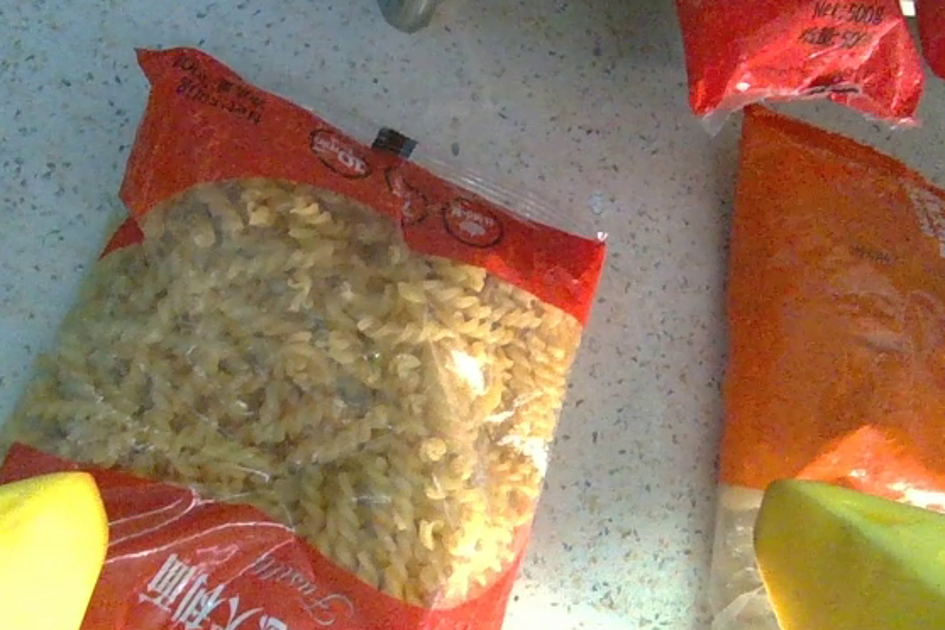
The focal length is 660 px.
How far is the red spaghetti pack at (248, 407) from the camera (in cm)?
20.5
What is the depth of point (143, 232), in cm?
19.0
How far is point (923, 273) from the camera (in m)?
0.246
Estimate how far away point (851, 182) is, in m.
0.256
